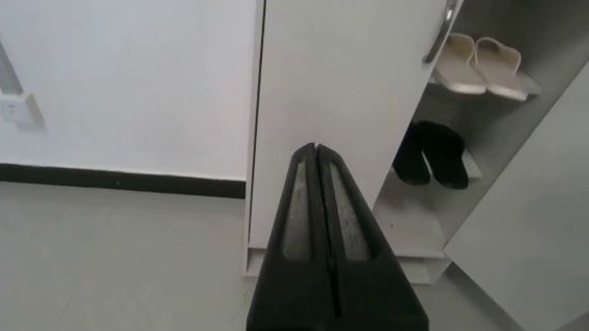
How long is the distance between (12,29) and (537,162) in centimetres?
109.6

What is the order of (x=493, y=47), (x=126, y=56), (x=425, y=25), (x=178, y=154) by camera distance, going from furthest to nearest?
(x=178, y=154), (x=126, y=56), (x=493, y=47), (x=425, y=25)

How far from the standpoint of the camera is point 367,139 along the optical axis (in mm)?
586

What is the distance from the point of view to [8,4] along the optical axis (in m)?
0.696

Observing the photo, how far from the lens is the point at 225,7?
27.99 inches

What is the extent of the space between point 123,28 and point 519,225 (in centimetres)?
92.0

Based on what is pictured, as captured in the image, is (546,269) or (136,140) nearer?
(546,269)

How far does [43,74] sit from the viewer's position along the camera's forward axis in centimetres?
79.8

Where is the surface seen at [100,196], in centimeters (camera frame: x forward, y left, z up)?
(101.6, 58.5, -9.4)

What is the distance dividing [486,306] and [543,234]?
1.316ft

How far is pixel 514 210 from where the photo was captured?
68.7 cm

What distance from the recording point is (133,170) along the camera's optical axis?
1.004 metres

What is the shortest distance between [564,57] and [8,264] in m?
1.287

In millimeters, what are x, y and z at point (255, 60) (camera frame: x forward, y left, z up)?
(466, 54, 144)

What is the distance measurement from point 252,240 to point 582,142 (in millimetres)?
632

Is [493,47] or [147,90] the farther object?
[147,90]

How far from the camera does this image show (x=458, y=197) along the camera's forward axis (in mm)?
846

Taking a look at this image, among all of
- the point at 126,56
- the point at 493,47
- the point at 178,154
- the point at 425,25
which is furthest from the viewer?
the point at 178,154

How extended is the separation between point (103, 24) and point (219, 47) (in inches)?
9.76

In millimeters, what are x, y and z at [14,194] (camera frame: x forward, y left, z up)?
(988, 830, -87)

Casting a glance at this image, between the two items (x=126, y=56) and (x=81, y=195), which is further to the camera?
(x=81, y=195)

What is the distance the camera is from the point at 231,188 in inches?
41.34

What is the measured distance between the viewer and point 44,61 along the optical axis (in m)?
0.777
